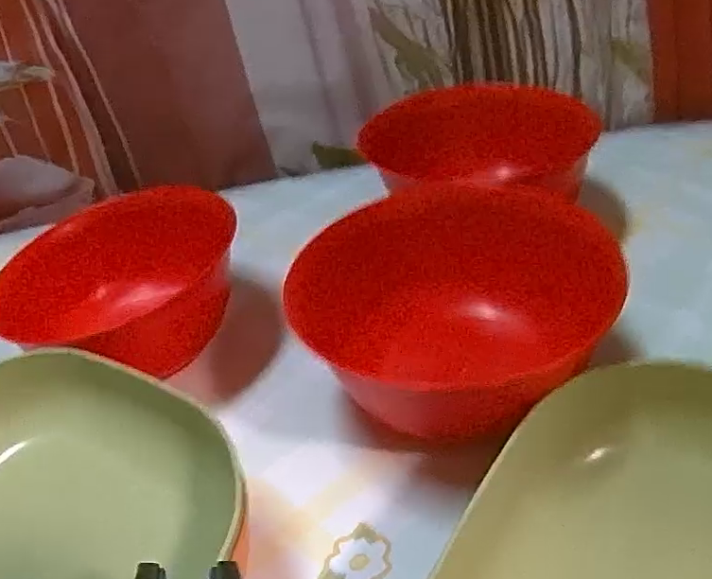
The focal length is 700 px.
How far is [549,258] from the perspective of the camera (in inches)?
10.38

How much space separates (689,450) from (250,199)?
0.303m

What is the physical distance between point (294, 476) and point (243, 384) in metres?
0.058

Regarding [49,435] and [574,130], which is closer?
[49,435]

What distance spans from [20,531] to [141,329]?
8.8 cm

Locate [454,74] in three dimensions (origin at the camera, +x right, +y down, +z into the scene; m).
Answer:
(0.074, -0.152, 0.484)

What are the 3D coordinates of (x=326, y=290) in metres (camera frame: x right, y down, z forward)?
(-0.011, 0.001, 0.266)

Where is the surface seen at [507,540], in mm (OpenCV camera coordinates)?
(45, 68, 188)

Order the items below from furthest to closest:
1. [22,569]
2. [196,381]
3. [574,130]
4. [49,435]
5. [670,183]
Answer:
[670,183], [574,130], [196,381], [49,435], [22,569]

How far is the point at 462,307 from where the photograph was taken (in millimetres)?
288

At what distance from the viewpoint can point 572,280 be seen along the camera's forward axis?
25.3 centimetres

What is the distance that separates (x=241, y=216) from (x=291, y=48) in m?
0.147

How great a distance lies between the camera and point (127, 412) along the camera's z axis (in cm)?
23.5

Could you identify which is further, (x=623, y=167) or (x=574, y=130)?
(x=623, y=167)

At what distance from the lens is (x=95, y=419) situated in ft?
0.795

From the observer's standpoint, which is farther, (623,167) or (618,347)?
(623,167)

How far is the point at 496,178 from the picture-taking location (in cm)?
37.6

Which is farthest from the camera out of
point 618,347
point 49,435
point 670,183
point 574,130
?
point 670,183

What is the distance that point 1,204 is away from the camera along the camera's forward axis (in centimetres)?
54.8

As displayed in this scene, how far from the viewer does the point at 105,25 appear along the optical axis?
0.468 meters

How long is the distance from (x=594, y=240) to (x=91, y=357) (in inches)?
7.28

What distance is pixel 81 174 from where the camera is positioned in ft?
1.785

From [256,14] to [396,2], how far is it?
0.096 m
